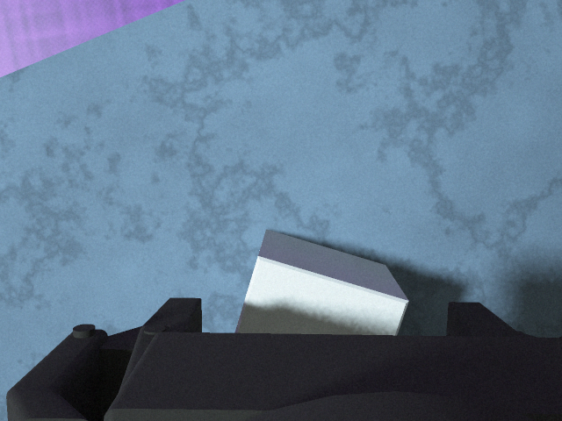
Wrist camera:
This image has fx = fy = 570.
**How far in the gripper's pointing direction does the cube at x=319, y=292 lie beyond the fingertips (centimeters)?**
0.7

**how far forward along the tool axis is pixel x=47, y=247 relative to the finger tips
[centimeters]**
5.3

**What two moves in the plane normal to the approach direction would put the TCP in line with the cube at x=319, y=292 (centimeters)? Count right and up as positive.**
-0.1, 0.9

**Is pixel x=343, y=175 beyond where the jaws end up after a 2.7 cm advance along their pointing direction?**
yes

